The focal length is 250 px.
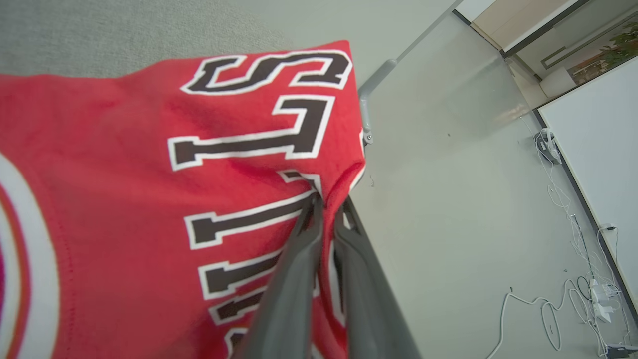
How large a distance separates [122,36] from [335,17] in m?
0.542

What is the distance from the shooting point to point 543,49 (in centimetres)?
315.0

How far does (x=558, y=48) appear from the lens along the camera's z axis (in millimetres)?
3152

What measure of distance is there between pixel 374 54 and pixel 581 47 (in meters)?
4.224

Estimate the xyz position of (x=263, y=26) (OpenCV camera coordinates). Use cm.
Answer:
(-6.8, -19.1, 30.3)

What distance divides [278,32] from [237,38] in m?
0.076

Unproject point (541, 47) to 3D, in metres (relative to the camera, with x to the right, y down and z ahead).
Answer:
(2.978, -1.757, 3.130)

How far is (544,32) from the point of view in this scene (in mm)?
2819

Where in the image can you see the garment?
(125,175)

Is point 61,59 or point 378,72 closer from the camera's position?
point 61,59

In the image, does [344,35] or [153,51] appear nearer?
[153,51]

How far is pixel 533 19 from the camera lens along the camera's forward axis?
2.689m

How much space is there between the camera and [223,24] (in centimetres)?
25.7

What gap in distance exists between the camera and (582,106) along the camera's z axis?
2461mm

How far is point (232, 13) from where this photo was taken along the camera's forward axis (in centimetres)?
27.7

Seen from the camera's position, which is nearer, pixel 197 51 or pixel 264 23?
pixel 197 51

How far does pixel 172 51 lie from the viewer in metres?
0.207

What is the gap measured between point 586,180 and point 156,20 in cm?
339.7
